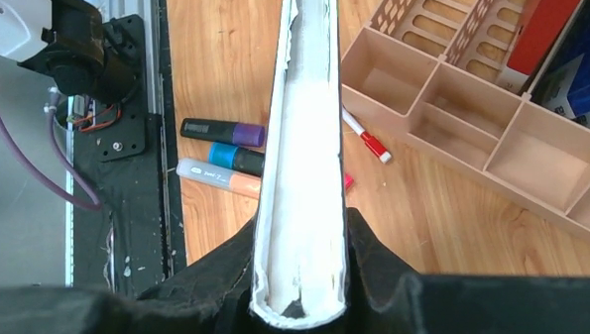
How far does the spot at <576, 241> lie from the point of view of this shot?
About 38.7 centimetres.
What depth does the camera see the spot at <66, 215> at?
It's roughly 55.4 centimetres from the lens.
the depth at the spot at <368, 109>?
The camera is 42.0 centimetres from the spot at <368, 109>.
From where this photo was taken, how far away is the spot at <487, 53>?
About 45.0 centimetres from the camera.
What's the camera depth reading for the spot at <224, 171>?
Roughly 49.3 centimetres.
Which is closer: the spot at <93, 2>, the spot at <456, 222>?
Should be the spot at <456, 222>.
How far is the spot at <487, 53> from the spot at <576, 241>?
Straight line: 21.5 centimetres.
